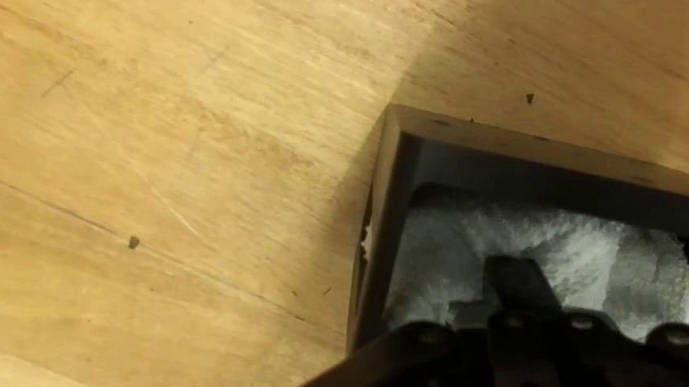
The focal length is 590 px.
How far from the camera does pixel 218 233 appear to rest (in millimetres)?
281

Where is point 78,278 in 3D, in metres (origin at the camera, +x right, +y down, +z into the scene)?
(-0.124, 0.040, 0.289)

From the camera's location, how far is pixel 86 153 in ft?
0.91

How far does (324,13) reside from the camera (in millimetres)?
259

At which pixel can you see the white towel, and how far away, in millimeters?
(580, 261), 171 millimeters

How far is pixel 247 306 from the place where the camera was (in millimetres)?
288

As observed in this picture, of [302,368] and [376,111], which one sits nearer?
[376,111]

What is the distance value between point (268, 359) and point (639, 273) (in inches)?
7.24

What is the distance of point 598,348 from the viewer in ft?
0.37

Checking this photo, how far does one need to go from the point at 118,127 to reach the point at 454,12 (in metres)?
0.16

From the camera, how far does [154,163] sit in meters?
0.28

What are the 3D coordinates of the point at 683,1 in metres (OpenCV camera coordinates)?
(0.150, -0.086, 0.250)

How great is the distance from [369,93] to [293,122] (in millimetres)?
37

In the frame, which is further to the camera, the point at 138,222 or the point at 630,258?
the point at 138,222

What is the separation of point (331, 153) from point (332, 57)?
0.04m

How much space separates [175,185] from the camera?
0.28 m

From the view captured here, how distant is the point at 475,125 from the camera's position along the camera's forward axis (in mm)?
249

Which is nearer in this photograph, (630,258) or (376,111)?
(630,258)
